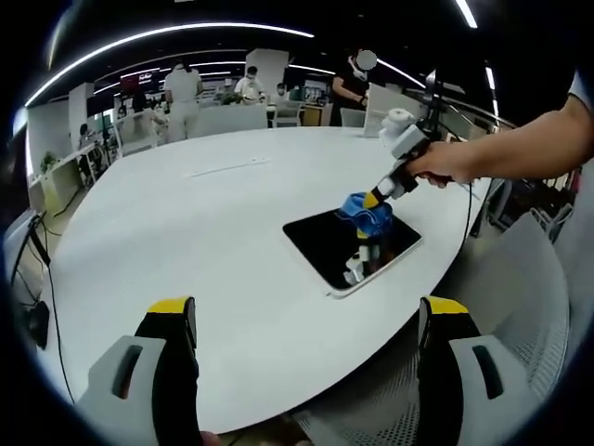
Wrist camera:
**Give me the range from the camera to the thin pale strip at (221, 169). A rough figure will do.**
23 in

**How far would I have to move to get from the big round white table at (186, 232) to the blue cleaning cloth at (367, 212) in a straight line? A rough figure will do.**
13 in

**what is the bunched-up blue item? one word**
cloth

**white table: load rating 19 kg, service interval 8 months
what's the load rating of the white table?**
The white table's load rating is 19 kg.

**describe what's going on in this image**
A hand-held gripper presses a blue cloth onto a dark, shiny panel on a large white table, with people in an office behind.

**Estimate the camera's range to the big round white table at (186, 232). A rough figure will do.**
13 in

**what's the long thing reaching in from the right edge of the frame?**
a person's bare arm

